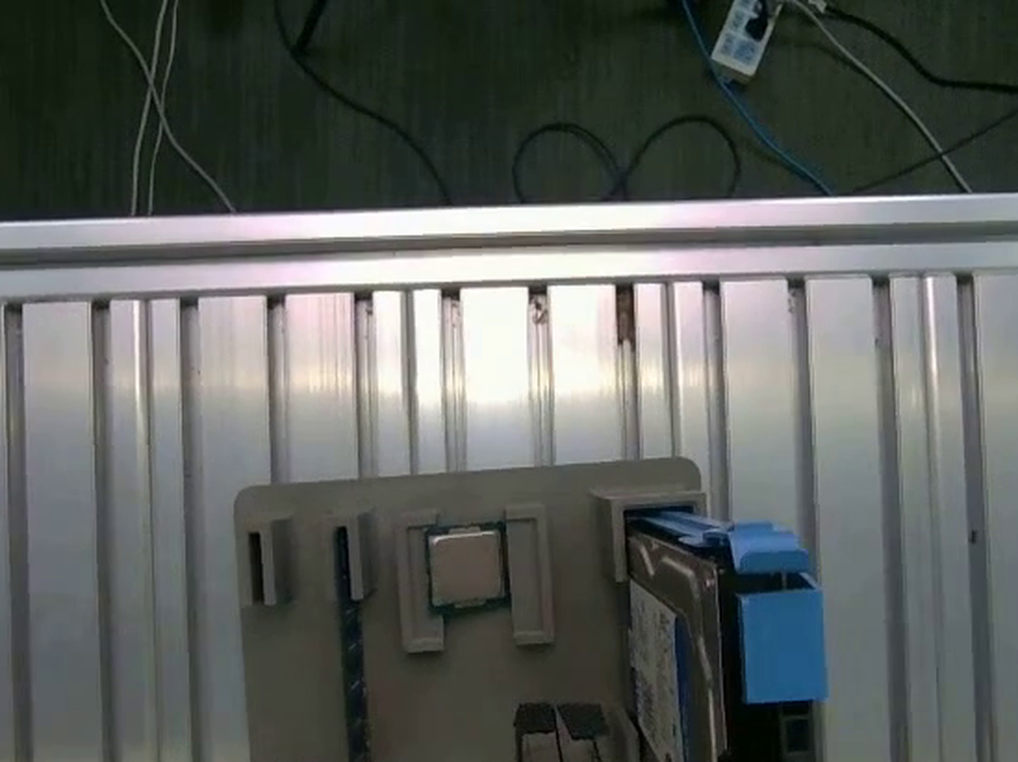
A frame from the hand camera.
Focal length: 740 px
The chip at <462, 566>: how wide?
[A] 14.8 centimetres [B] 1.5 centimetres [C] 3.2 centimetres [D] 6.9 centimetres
[C] 3.2 centimetres

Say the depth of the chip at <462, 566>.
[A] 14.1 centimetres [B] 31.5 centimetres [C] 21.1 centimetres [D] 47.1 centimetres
[B] 31.5 centimetres

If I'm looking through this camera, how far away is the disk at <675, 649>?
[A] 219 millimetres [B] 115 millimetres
[A] 219 millimetres

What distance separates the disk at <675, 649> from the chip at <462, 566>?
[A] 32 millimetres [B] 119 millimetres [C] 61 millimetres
[B] 119 millimetres

